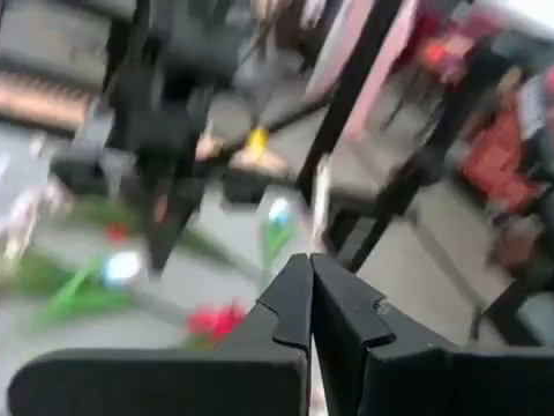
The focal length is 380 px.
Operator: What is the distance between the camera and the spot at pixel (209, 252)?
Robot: 54.5 centimeters
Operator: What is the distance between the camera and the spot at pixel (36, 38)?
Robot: 315.5 centimeters
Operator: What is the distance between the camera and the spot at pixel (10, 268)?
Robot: 38.5 centimeters
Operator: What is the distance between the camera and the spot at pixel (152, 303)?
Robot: 44.6 centimeters
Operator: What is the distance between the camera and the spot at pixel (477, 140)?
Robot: 384.2 centimeters
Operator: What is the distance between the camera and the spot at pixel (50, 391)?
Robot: 3.5 centimeters
